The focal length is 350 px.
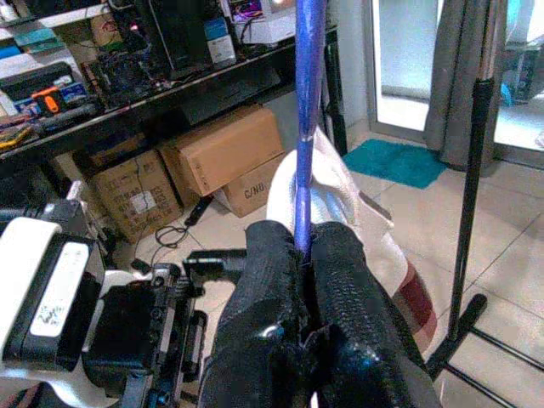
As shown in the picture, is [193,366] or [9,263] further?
[193,366]

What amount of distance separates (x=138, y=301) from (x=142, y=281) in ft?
0.051

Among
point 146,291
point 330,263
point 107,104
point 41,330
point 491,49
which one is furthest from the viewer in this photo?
point 107,104

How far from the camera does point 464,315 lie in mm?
944

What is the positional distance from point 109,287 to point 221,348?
0.118m

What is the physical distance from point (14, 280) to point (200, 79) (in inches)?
50.58

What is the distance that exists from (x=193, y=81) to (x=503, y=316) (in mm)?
1251

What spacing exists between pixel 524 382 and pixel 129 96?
1.427 meters

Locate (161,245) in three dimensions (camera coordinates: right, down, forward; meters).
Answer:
(-0.521, 0.202, 1.579)

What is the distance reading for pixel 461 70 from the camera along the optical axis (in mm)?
1172

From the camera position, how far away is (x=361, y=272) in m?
0.075

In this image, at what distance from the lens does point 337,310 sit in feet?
0.213

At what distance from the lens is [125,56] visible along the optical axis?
123.7 cm

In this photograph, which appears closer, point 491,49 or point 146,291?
point 146,291

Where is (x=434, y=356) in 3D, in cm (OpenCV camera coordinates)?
(41.3, 40.0, 88.2)

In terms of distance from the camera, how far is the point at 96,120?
1.118m

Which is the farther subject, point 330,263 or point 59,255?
point 59,255

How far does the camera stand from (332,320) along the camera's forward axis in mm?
64

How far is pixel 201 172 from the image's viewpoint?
1433 mm

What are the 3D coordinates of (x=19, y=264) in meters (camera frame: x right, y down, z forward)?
(-0.080, 0.020, 0.107)

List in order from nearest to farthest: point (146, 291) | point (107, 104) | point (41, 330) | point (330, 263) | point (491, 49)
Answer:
point (330, 263), point (41, 330), point (146, 291), point (491, 49), point (107, 104)

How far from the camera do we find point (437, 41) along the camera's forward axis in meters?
1.224

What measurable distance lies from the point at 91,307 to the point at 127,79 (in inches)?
51.74
